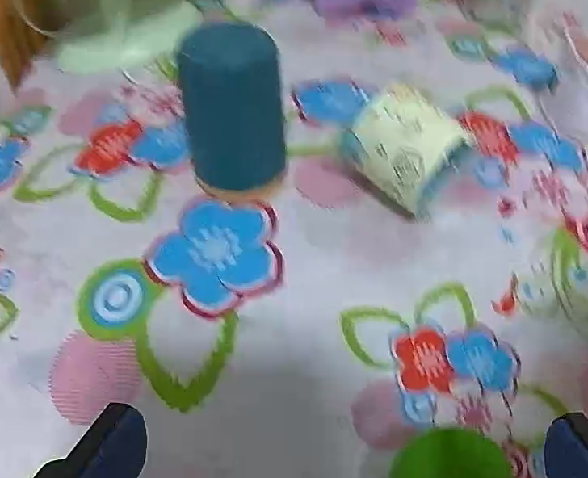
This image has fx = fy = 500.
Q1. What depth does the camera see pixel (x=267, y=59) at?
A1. 264 mm

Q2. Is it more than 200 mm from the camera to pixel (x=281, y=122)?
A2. yes

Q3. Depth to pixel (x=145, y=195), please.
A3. 337 mm

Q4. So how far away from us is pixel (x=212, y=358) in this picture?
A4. 252 mm

